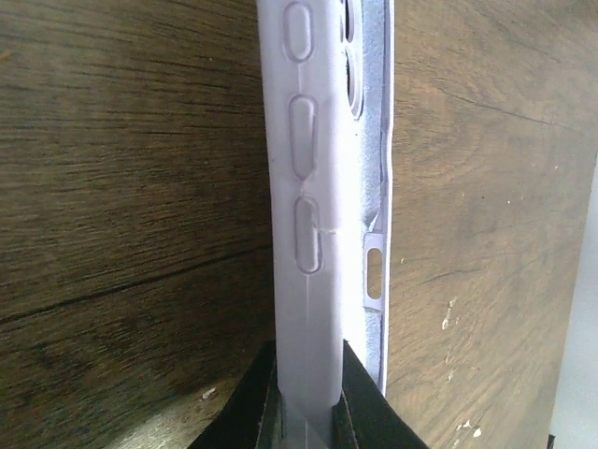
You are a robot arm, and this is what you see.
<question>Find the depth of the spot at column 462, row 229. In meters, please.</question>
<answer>0.20</answer>
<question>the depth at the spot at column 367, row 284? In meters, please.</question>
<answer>0.13</answer>
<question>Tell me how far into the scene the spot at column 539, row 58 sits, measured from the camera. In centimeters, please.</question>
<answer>26</answer>
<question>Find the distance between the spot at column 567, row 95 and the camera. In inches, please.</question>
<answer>14</answer>
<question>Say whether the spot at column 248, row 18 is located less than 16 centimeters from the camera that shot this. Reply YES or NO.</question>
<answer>YES</answer>
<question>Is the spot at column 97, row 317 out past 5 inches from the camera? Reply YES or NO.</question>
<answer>NO</answer>
